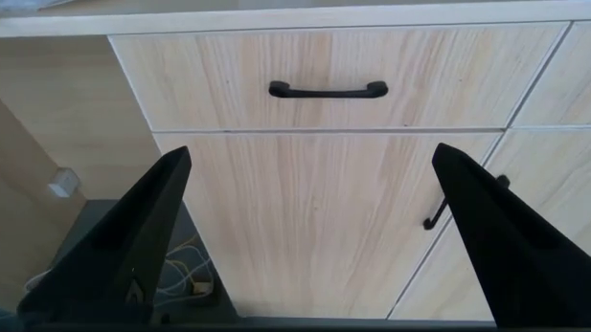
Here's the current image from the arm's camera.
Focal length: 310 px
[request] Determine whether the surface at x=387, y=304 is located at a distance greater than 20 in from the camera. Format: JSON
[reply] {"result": true}
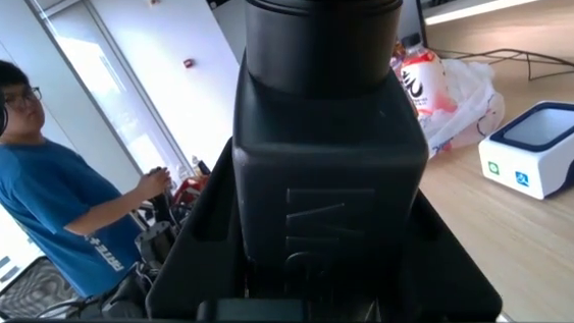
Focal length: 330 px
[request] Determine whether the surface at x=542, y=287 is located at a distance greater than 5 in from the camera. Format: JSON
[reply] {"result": true}
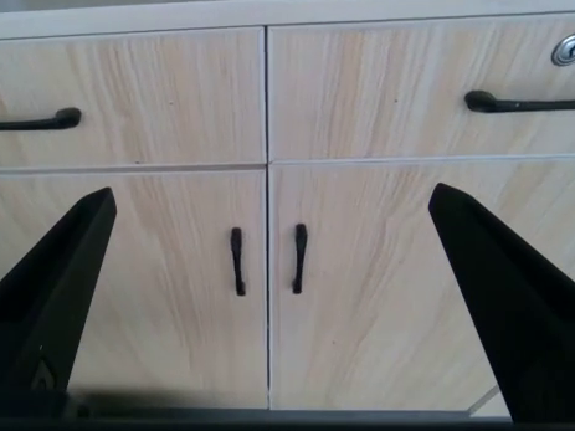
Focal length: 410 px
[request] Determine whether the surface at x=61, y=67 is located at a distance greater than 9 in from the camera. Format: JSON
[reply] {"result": true}
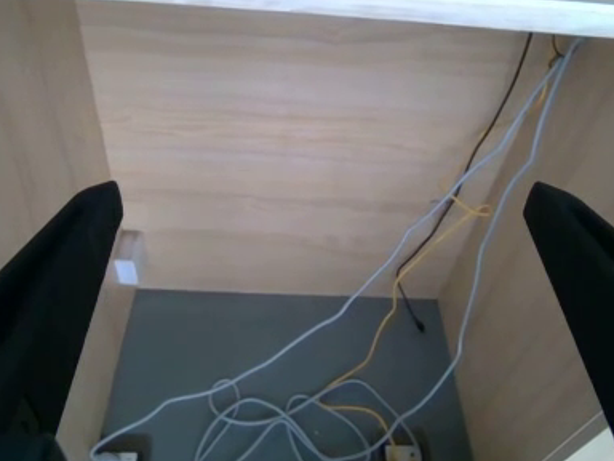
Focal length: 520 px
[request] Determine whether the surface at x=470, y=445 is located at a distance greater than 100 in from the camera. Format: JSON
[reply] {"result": false}
